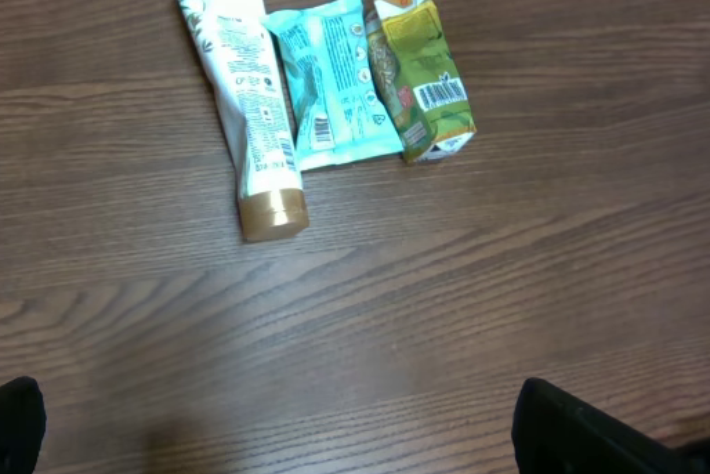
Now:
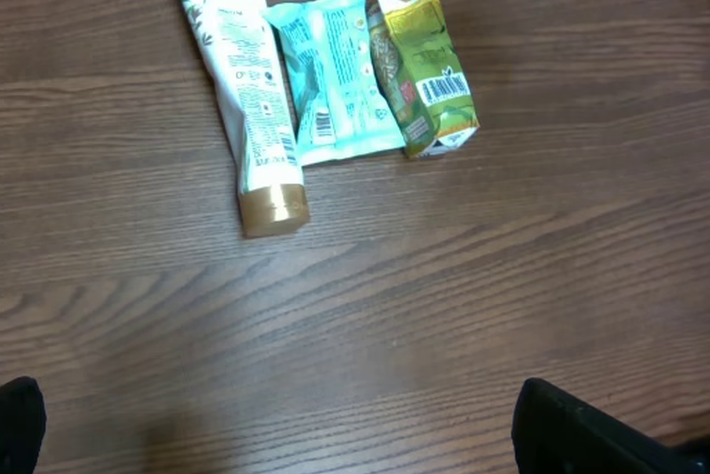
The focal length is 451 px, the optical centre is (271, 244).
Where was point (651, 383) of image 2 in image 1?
[650, 386]
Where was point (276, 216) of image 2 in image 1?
[276, 220]
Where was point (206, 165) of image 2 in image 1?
[206, 170]
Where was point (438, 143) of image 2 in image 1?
[436, 147]
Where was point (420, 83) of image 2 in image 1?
[417, 89]
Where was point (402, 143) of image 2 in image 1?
[400, 147]
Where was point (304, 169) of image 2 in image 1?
[303, 174]
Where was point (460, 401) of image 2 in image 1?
[460, 404]
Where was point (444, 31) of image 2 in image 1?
[441, 37]
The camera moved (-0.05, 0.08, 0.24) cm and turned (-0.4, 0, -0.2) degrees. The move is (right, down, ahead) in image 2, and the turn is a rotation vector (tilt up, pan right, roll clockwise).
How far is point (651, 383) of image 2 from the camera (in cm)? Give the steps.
Same point in image 1: (650, 386)
Lens distortion: small
Without the rotation = (650, 386) rotated by (0.4, 0, 0.2) degrees = (649, 384)
Parallax in x = 649 - 651 = -2 px, too small to triangulate
Estimated depth ≈ 37.0 cm
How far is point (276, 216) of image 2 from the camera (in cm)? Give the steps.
Same point in image 1: (276, 220)
Lens distortion: small
Without the rotation = (276, 220) rotated by (0.4, 0, 0.2) degrees = (276, 217)
Parallax in y = 217 - 216 = 1 px, too small to triangulate
Estimated depth ≈ 30.5 cm
